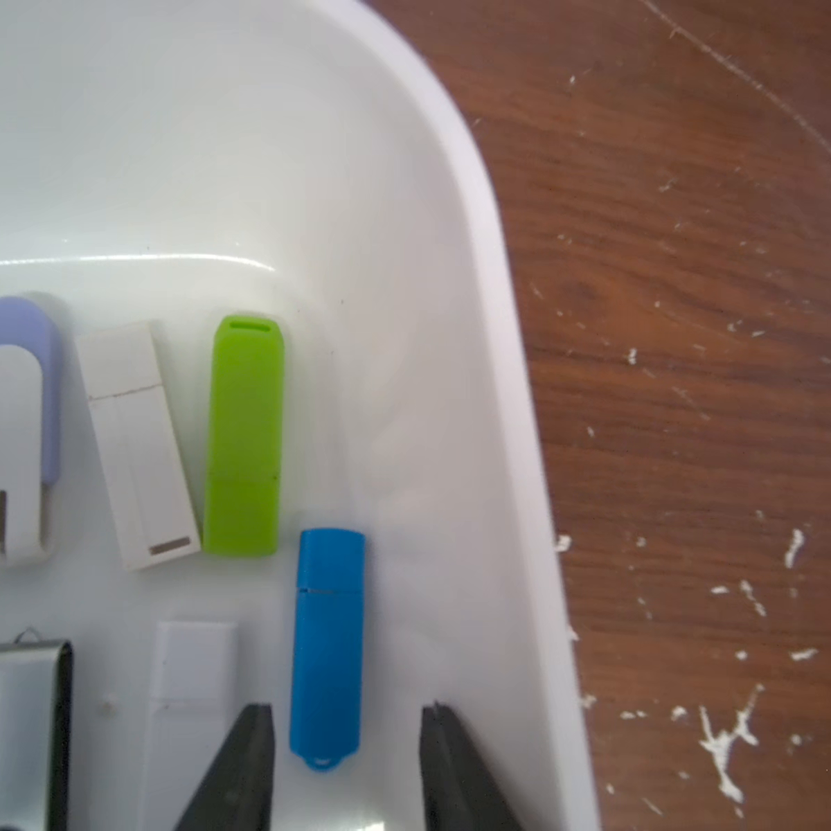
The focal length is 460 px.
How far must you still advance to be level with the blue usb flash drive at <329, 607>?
0.023m
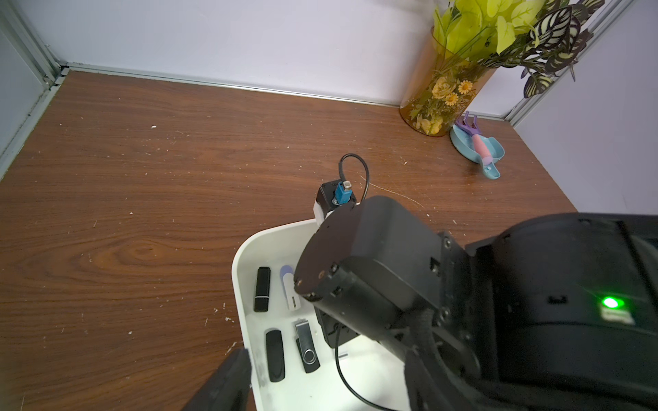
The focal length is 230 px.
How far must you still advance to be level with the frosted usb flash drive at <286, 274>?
0.190m
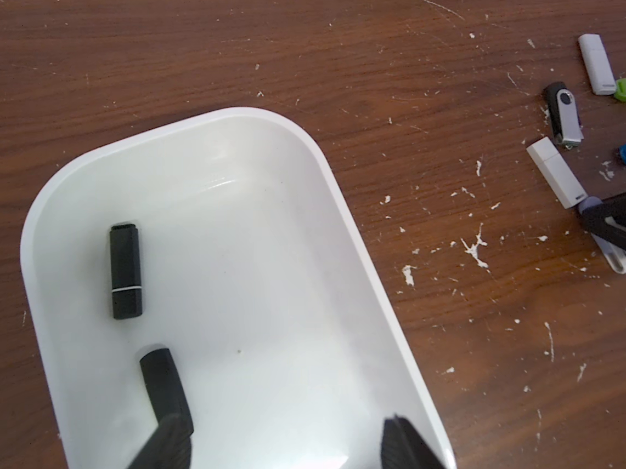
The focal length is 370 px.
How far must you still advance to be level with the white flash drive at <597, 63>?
0.299m
